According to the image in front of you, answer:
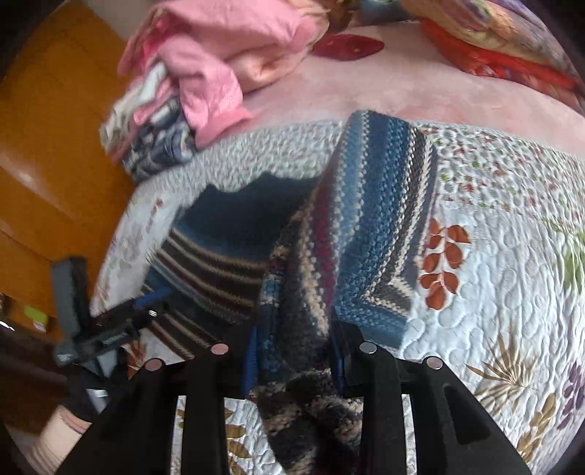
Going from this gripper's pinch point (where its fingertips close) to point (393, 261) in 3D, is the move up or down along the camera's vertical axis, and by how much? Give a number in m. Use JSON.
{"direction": "up", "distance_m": 0.029}

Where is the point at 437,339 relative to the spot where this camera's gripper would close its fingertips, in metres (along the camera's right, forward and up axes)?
(0.138, 0.040, -0.051)

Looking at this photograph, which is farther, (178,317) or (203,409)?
(178,317)

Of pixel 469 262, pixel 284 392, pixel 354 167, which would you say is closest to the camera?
pixel 284 392

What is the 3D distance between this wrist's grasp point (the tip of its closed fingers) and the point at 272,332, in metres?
0.032

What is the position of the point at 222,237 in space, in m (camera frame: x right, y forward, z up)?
(-0.098, 0.302, 0.016)

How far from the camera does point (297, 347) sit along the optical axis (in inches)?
3.76

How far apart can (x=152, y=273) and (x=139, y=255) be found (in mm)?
181

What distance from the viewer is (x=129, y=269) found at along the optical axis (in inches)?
18.64

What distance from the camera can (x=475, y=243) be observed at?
0.595 ft

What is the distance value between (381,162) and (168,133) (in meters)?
0.595

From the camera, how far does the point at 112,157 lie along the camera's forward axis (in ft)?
2.099

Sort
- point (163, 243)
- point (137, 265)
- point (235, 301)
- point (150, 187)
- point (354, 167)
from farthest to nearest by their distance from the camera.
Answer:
point (150, 187)
point (137, 265)
point (163, 243)
point (235, 301)
point (354, 167)

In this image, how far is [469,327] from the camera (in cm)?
15.7

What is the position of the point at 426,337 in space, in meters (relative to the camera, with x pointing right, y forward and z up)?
(0.129, 0.176, -0.085)

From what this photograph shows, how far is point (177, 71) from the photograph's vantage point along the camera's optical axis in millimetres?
412

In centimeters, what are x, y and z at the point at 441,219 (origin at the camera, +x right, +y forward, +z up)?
(16.7, 21.2, 3.3)

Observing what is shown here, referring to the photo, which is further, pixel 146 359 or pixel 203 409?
pixel 146 359

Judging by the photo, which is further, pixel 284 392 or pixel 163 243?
pixel 163 243

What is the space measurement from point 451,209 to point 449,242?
43 millimetres

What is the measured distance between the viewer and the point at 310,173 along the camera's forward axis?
1.051ft

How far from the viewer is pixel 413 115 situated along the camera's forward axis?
289 mm

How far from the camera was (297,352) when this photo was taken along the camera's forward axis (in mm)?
95

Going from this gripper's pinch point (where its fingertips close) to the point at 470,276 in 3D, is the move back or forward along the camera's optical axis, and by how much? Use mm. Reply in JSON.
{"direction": "forward", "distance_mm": 45}

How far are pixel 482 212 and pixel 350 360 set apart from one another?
9.63 inches

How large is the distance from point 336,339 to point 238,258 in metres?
0.205

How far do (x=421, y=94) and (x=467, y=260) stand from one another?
1.103 feet
